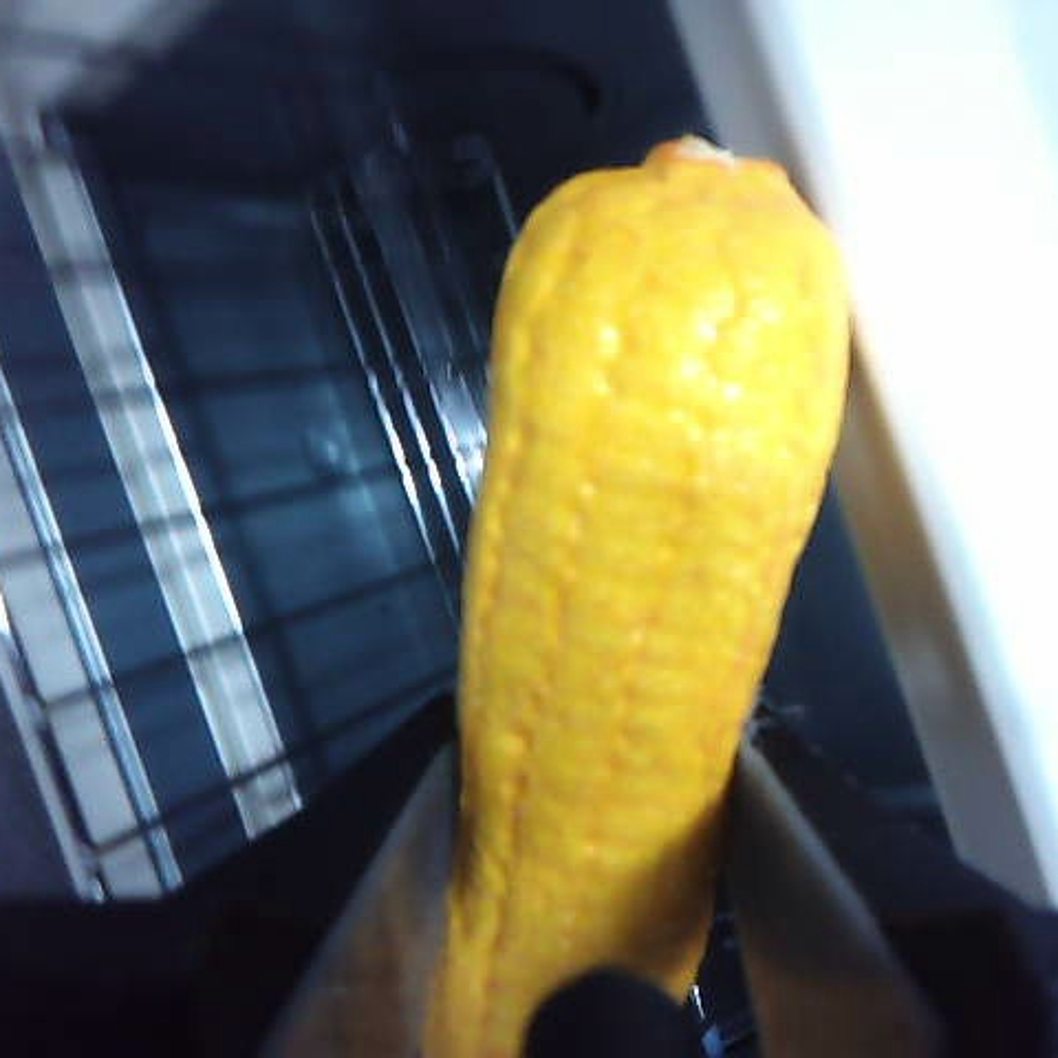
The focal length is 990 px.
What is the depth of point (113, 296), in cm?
21.9
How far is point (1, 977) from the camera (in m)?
0.05
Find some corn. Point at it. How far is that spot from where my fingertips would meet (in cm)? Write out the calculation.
Where the fingertips would meet: pixel (592, 717), depth: about 13.4 cm
Corn: pixel (671, 336), depth: about 9.1 cm
Forward = object depth - fingertip depth = 9.1 - 13.4 = -4.3 cm
Right of the fingertips: about 0.7 cm
Down from the fingertips: about -4.3 cm
Distance = sqrt(forward^2 + right^2 + down^2) = sqrt((-4.3)^2 + 0.7^2 + (-4.3)^2) = 6.1 cm
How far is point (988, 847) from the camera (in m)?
0.13
